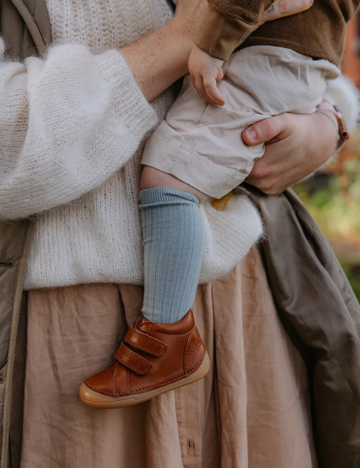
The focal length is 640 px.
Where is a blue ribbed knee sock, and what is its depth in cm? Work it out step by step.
Position in the image: (171, 252)
Edge pixels: (169, 323), (171, 189)
Size in pixels = sqrt((171 - 169)**2 + (323 - 189)**2) = 134 px
Actual size ~ 14.3 cm
Depth = focal length * actual size / size in pixels = 640 * 14.3 / 134 = 68.3 cm
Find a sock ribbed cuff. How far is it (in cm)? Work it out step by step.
Position in the image: (165, 197)
Edge pixels: (139, 196), (197, 198)
Size in pixels = sqrt((197 - 139)**2 + (198 - 196)**2) = 58 px
Actual size ~ 6.2 cm
Depth = focal length * actual size / size in pixels = 640 * 6.2 / 58 = 68.4 cm
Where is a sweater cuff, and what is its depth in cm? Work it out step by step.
Position in the image: (127, 94)
Edge pixels: (105, 52), (146, 132)
Size in pixels = sqrt((146 - 105)**2 + (132 - 52)**2) = 90 px
Actual size ~ 9.5 cm
Depth = focal length * actual size / size in pixels = 640 * 9.5 / 90 = 67.6 cm
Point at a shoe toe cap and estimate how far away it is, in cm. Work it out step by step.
Position in the image: (109, 381)
Edge pixels: (86, 385), (126, 377)
Size in pixels = sqrt((126 - 86)**2 + (385 - 377)**2) = 41 px
Actual size ~ 4.3 cm
Depth = focal length * actual size / size in pixels = 640 * 4.3 / 41 = 67.1 cm
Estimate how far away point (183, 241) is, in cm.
68.6
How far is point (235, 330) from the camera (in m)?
0.764
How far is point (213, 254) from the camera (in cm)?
72.1
